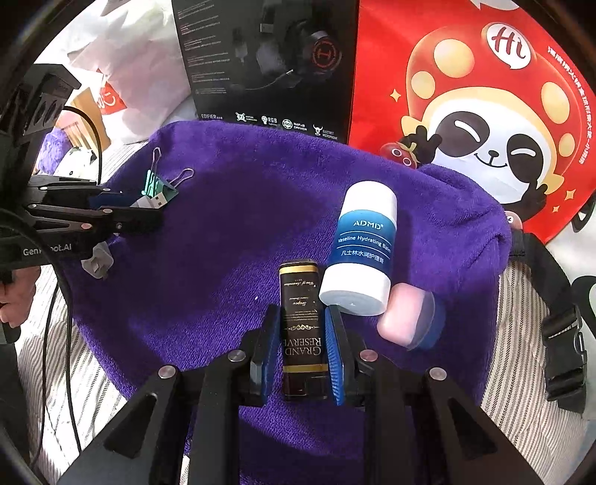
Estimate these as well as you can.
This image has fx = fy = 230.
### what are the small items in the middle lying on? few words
a purple towel-like cloth

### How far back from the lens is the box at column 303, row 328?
approximately 114 millimeters

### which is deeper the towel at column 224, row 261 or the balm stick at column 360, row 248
the towel

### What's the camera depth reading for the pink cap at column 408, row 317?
approximately 106 millimeters

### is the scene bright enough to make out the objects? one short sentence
Yes, it's well lit and the objects are easy to make out.

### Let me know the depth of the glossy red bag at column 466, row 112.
approximately 102 millimeters

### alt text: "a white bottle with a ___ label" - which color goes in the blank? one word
Blue

